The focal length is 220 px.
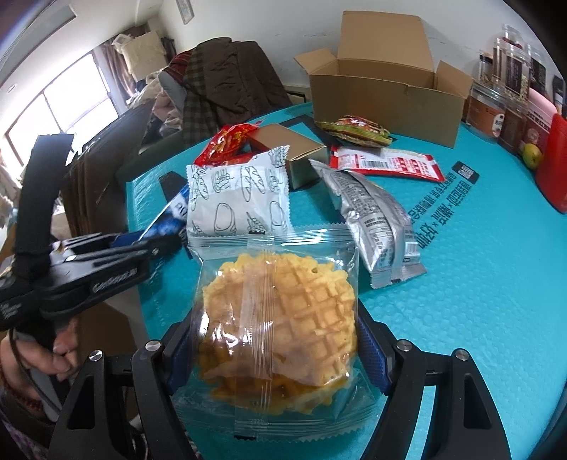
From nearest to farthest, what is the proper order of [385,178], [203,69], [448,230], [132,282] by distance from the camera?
[132,282], [448,230], [385,178], [203,69]

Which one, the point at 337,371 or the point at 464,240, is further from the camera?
the point at 464,240

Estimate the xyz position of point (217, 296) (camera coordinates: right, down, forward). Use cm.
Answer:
(-3.1, 2.7, 10.3)

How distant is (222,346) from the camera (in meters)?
0.086

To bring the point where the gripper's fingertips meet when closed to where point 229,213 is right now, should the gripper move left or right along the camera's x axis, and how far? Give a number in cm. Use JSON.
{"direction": "left", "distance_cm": 4.1}

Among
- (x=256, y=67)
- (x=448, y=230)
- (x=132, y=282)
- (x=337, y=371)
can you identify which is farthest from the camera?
(x=256, y=67)

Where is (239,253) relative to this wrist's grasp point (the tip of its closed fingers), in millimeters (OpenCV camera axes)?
(-26, -29, 3)

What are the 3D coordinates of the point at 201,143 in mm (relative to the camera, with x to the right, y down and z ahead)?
(-133, -166, 325)

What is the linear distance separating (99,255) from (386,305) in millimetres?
194

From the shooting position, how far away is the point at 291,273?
0.347 feet

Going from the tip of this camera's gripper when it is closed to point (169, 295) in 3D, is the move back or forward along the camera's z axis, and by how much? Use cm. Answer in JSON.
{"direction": "forward", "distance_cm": 3.7}

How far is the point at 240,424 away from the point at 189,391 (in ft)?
0.107

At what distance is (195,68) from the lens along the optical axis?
569 millimetres

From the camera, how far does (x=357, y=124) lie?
0.705 ft

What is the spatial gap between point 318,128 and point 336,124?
0.098 m

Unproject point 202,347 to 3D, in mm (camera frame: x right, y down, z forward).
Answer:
(-35, 48, 87)

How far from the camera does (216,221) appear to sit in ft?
0.555

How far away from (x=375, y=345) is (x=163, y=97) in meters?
1.774

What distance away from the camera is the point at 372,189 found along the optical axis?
6.13 inches

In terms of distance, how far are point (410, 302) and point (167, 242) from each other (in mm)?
201

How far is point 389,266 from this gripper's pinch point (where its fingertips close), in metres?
0.075

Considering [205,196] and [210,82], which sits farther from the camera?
[210,82]

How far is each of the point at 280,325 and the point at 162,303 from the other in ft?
0.409

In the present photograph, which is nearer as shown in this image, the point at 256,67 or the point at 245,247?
the point at 245,247

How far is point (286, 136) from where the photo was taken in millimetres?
226

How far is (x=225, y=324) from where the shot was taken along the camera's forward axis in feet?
0.301

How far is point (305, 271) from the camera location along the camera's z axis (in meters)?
0.107
